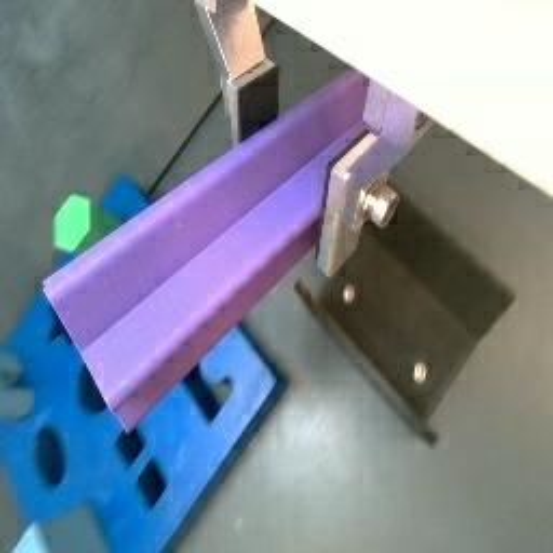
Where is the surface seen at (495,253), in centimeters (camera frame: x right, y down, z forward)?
(19.3, -1.6, 28.6)

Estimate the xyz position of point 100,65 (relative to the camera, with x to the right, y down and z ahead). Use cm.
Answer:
(-17.3, -16.3, 34.1)

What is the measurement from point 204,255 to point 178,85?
30.5cm

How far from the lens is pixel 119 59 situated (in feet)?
1.133

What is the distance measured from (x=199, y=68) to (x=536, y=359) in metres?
0.381

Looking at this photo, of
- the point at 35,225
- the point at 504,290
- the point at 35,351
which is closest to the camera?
the point at 504,290

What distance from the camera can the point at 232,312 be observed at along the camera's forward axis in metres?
0.118

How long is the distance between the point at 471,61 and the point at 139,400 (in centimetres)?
10.3

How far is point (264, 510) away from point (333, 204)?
25.2 cm

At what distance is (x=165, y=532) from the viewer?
0.874ft

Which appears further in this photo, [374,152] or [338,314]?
[338,314]

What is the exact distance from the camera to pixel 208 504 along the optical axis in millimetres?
311

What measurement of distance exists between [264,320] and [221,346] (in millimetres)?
60

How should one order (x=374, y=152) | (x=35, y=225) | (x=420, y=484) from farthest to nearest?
(x=35, y=225)
(x=420, y=484)
(x=374, y=152)

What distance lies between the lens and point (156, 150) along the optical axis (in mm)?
379

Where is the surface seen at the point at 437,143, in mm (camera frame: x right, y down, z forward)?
(158, -96, 317)

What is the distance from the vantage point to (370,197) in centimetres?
11.3

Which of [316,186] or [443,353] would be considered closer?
[316,186]

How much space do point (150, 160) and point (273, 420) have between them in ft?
0.821

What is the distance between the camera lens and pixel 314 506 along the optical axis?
287 mm

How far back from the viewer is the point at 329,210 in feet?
0.390

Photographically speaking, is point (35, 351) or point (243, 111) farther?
point (35, 351)

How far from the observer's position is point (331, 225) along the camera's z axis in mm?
120
